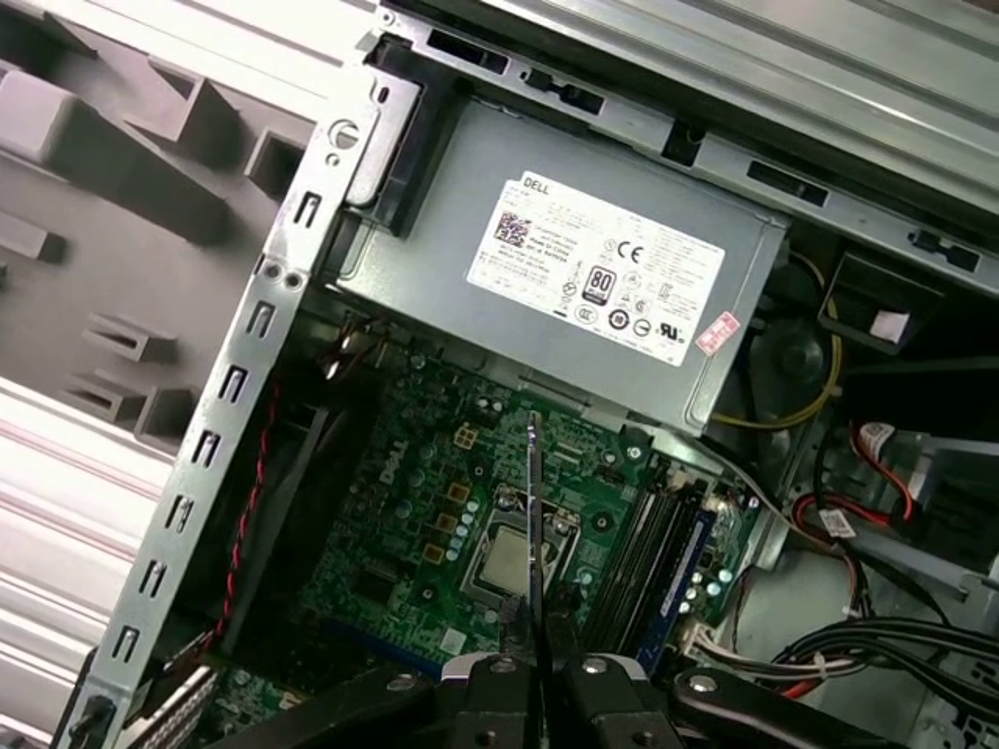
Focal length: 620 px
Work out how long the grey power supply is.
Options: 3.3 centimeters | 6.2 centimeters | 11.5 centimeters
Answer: 11.5 centimeters
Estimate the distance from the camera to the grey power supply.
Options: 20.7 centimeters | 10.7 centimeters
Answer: 20.7 centimeters
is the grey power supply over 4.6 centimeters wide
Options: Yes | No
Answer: Yes
